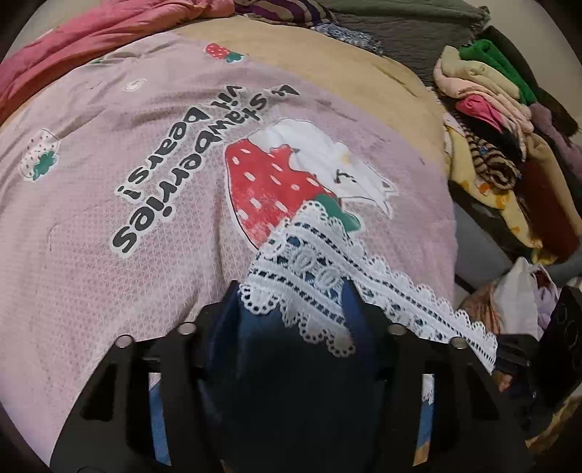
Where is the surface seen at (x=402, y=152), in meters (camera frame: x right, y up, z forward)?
(0.132, 0.093, 0.227)

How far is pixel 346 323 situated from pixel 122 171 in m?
0.187

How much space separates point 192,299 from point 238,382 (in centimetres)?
5.0

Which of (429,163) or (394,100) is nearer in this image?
(429,163)

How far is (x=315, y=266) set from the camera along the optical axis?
0.111 meters

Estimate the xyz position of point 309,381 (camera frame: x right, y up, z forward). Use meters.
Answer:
(0.009, -0.074, 0.093)

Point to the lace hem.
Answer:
(305, 269)

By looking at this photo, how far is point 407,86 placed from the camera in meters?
0.433

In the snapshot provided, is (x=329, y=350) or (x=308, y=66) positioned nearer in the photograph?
(x=329, y=350)

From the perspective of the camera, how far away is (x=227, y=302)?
0.094 m

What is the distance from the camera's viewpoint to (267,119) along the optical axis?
19.1 centimetres

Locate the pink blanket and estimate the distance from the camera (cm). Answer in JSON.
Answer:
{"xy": [109, 225], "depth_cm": 11.4}

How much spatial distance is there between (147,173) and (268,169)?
0.093 meters

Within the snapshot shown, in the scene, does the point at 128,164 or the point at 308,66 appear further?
the point at 308,66

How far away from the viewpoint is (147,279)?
0.108 m

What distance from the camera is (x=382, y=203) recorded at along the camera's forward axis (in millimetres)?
169

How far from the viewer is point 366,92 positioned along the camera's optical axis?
31.8 cm

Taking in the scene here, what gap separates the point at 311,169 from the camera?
0.547 feet

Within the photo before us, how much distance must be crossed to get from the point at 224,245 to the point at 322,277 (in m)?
0.060
